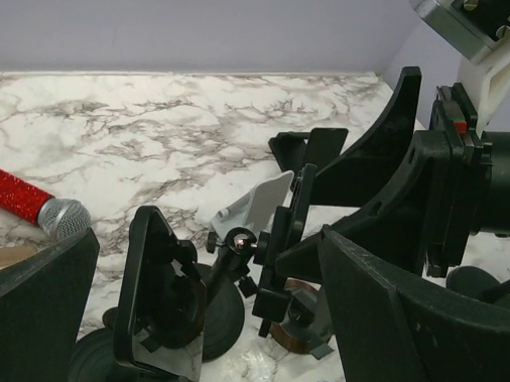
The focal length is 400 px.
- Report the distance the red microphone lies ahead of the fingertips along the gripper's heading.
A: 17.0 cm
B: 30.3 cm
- A
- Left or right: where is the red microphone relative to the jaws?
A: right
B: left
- B
